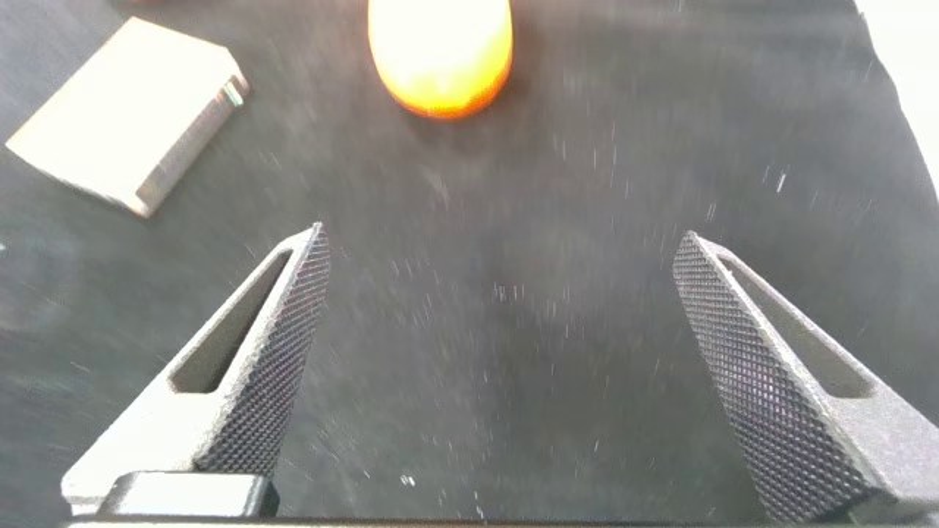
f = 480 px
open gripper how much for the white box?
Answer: 10.0cm
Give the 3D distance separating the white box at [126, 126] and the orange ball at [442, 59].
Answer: 16.0cm
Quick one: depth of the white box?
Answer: 23.3cm
